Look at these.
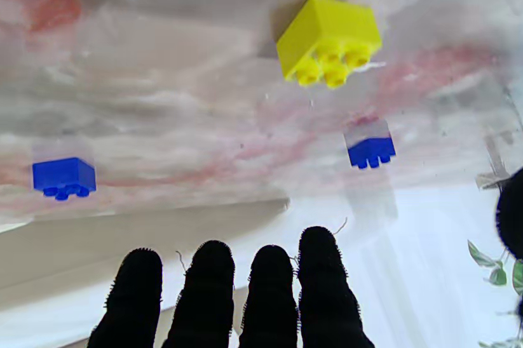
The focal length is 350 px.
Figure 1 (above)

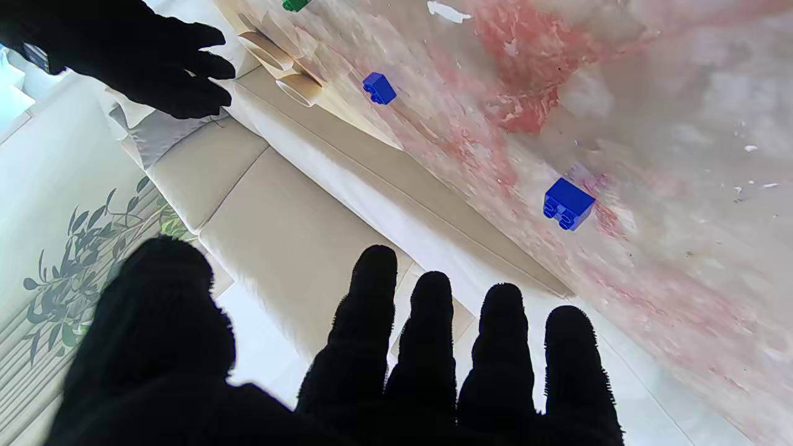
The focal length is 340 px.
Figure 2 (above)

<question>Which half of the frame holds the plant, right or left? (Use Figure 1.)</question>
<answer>right</answer>
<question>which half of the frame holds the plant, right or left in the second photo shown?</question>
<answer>left</answer>
